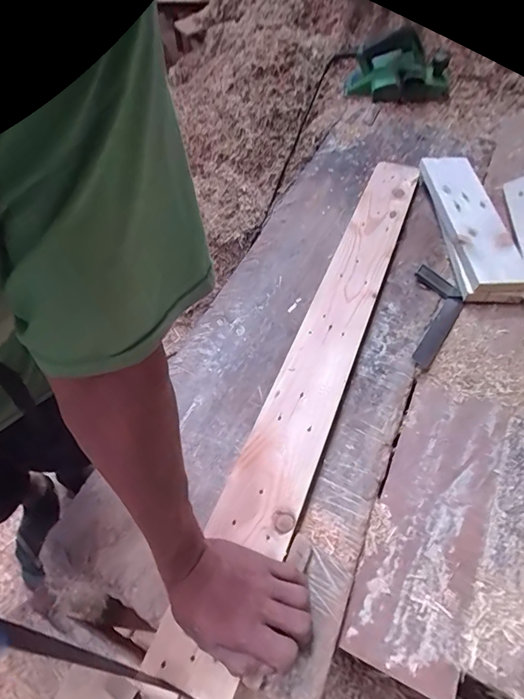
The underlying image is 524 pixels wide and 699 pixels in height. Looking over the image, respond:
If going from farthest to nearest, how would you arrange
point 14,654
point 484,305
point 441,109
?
point 14,654
point 441,109
point 484,305

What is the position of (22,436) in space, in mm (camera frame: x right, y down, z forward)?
(-361, 132, 654)

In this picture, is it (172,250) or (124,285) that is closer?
(124,285)

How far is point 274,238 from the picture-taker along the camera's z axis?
818 mm

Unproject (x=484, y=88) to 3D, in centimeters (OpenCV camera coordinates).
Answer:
(40.3, -47.1, 78.2)

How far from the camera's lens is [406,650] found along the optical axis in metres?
0.48

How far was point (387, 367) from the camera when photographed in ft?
2.17

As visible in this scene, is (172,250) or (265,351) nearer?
(172,250)

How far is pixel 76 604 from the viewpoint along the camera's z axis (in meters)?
0.54

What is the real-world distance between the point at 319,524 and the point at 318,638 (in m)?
0.12

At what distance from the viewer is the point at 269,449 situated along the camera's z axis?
574 millimetres

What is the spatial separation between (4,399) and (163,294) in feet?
1.27

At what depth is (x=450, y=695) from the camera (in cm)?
45.2

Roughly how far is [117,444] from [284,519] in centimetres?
24.6

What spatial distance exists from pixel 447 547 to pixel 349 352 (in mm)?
284

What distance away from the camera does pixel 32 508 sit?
1144mm

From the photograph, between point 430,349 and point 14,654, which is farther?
point 14,654

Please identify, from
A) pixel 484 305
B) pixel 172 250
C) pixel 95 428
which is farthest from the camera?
pixel 484 305

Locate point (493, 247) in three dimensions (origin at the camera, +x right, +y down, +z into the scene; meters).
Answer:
(0.385, -0.169, 0.722)

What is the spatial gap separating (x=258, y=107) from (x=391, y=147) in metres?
0.44

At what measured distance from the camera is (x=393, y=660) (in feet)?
1.55

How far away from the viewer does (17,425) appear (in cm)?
62.7

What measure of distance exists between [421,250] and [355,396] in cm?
33.7
